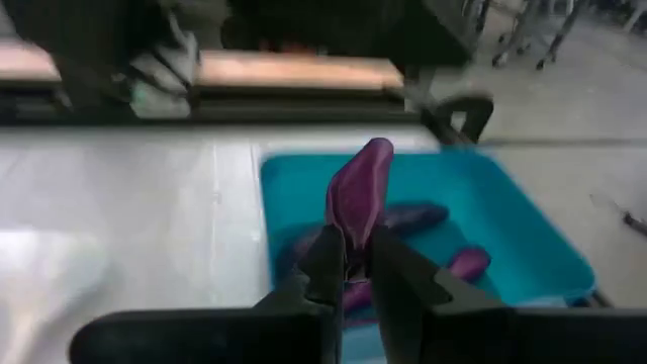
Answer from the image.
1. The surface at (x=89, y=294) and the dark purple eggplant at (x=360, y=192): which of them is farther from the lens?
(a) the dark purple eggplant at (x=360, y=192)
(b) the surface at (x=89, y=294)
b
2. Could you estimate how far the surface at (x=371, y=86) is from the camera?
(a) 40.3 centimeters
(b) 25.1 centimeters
a
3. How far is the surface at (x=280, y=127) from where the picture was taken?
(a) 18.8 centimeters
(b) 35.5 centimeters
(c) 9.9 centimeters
b
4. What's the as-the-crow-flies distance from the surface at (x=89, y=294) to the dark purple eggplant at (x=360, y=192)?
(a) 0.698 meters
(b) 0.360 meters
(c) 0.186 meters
c
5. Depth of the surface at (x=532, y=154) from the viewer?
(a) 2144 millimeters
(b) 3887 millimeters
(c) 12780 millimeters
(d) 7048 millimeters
a
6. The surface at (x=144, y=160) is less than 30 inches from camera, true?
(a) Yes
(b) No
a
